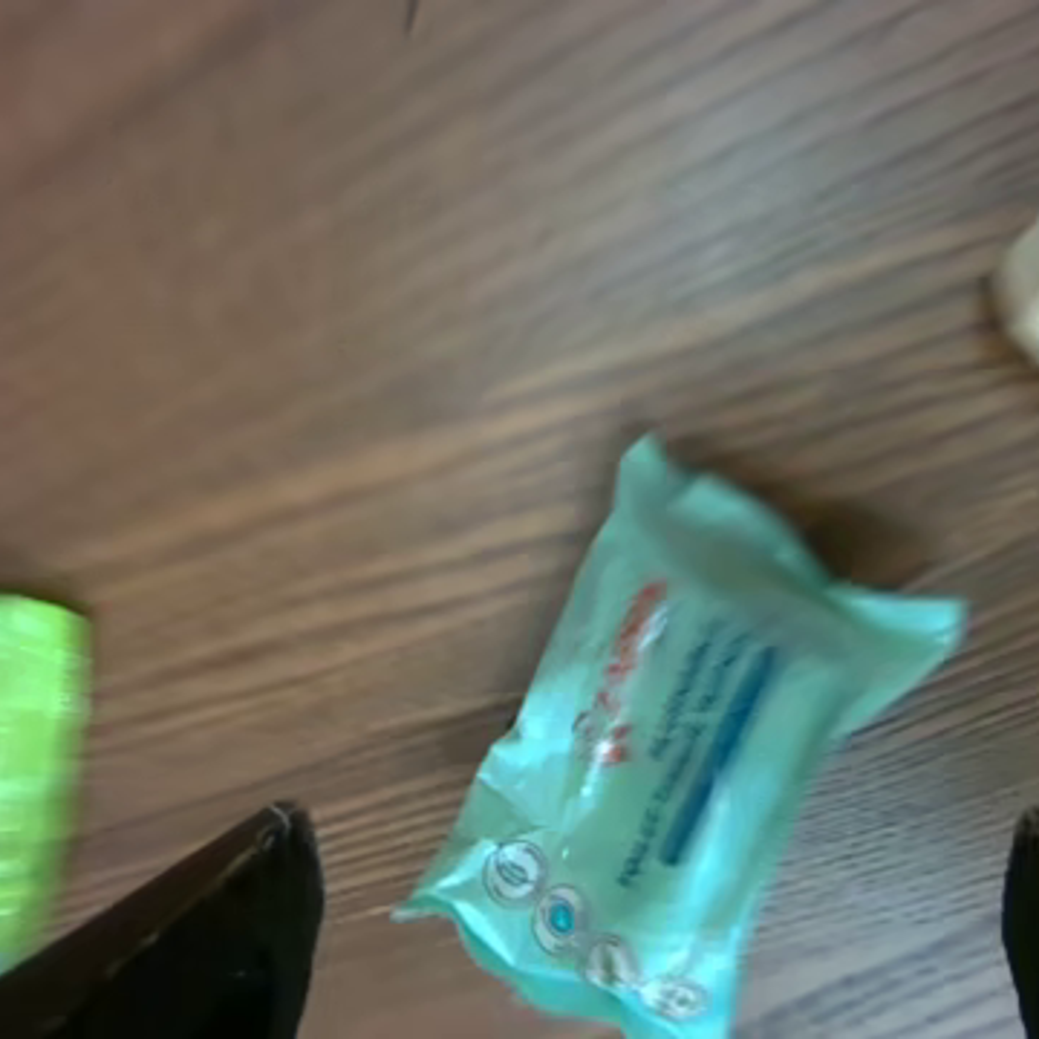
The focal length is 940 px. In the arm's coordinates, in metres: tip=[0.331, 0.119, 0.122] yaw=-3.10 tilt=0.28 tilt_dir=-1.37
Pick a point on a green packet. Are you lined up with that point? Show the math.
Green packet: at (728, 659)
Going straight down, the gripper lands at: (683, 610)
Error right in the picture ≈ 0.010 m
Error up in the picture ≈ -0.009 m
Picture right, in the arm's axes = (cos(yaw), sin(yaw)) = (cos(-3.10), sin(-3.10)) = (-0.999, -0.042)
Picture up, in the arm's axes = (-sin(yaw), cos(yaw)) = (0.042, -0.999)
Move = error right × picture right + error up × picture up = 0.010 × (-0.999, -0.042) + (-0.009) × (0.042, -0.999) = (-0.010, 0.009) m
New position = tip + move = (0.331, 0.119) + (-0.010, 0.009) = (0.321, 0.128) m
Distance to move = √((-0.010)² + 0.009²) = 0.013 m
Lined up (within 0.02 m)? 0.013 < 0.02, so yes
